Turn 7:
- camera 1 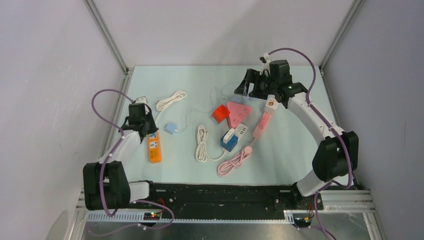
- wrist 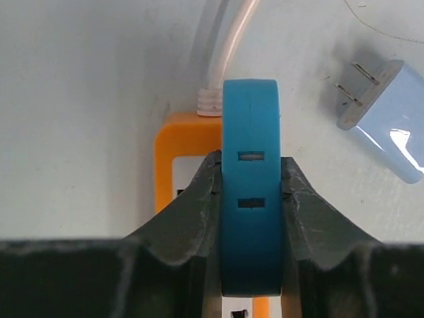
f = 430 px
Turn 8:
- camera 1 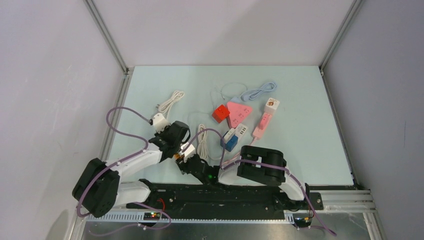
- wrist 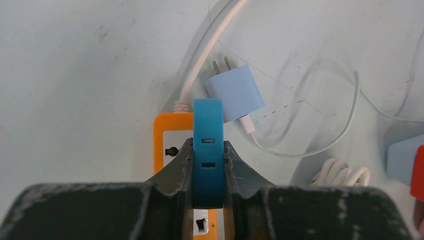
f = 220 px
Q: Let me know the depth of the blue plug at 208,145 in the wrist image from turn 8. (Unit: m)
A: ~0.116 meters
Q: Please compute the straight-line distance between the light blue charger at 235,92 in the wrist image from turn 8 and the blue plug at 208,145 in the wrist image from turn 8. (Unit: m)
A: ~0.077 meters
